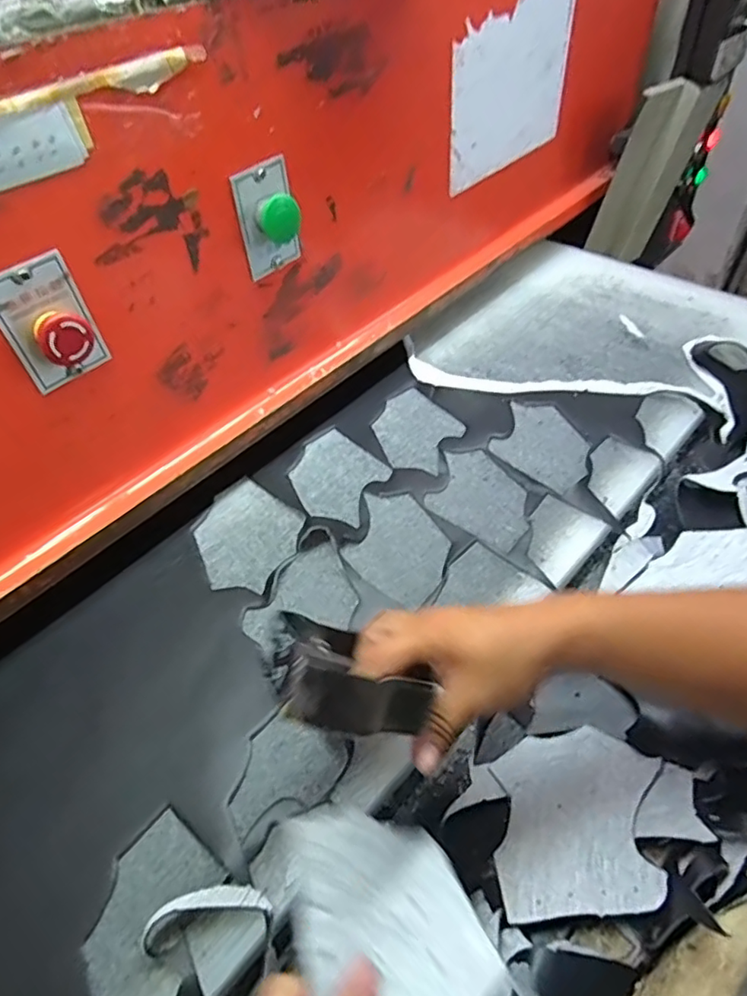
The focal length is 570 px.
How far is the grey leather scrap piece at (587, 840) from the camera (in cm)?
41.1
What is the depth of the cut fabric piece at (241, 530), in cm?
58.5
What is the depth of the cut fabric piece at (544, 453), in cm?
65.6
